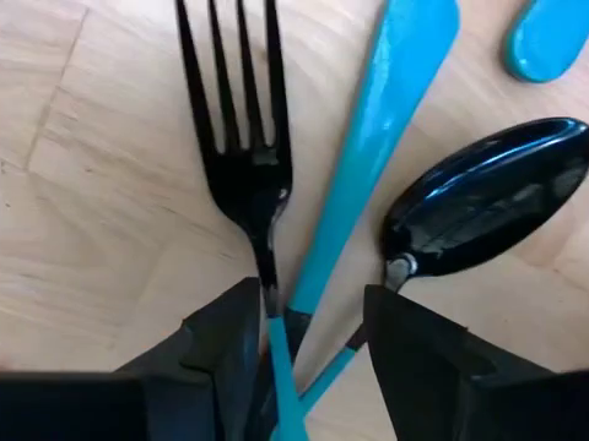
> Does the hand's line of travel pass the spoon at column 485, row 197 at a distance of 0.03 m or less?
No.
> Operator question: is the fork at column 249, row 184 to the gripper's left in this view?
Yes.
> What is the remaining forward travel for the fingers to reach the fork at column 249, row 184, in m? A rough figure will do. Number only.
0.02
